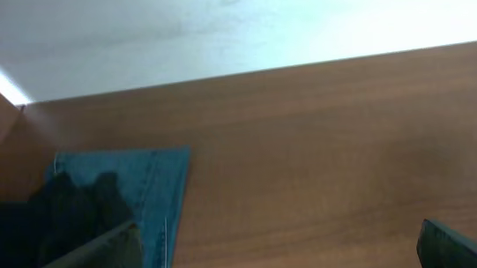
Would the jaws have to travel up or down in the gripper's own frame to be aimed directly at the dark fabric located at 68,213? Down.
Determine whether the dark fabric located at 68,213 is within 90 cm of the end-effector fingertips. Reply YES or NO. YES.
